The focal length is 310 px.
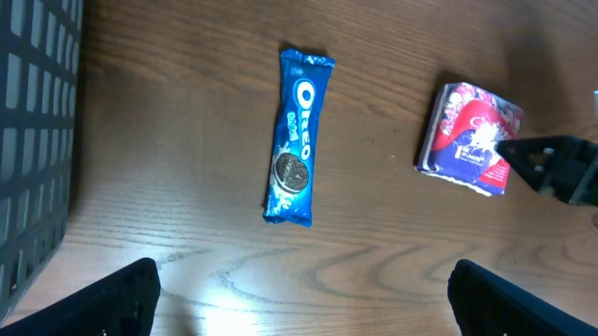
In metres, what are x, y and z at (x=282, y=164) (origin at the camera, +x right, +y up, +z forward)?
(-0.019, 0.004, 0.345)

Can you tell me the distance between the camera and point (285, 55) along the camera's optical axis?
0.345m

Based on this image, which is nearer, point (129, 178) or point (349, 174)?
point (129, 178)

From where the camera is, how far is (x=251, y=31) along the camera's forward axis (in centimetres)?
34.5

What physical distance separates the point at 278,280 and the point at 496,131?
0.344 metres

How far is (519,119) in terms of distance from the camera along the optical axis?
0.409 m

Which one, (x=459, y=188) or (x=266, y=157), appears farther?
(x=459, y=188)

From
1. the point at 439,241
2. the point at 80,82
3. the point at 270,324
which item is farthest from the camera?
the point at 439,241

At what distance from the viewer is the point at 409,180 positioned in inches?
16.96

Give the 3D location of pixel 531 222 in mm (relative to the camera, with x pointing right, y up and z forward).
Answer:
(402, -95, 519)

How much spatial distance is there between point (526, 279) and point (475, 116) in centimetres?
34.7

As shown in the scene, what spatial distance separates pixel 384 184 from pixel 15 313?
429 millimetres

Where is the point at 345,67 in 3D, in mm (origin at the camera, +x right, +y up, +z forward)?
(58, 127, 385)

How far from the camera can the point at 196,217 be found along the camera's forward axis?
1.132 ft

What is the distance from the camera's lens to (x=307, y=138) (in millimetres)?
346

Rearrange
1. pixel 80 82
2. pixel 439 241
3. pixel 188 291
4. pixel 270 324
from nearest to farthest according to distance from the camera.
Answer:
1. pixel 80 82
2. pixel 188 291
3. pixel 270 324
4. pixel 439 241

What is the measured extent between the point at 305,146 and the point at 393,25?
0.682 feet

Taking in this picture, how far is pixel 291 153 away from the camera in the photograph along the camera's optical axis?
34.3 centimetres

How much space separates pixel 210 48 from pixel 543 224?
2.001 ft

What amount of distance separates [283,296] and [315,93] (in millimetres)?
254

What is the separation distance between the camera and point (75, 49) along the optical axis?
0.885 ft

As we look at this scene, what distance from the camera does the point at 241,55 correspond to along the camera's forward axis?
344 mm

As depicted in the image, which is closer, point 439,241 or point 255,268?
point 255,268
